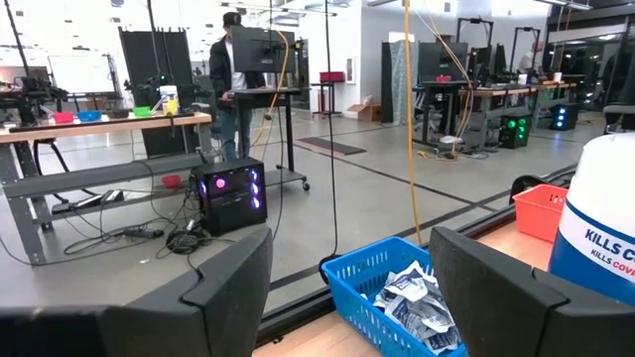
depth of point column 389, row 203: 2.44 m
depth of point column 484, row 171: 3.10 m
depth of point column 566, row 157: 3.37 m
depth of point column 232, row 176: 2.18 m
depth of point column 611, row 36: 3.95 m
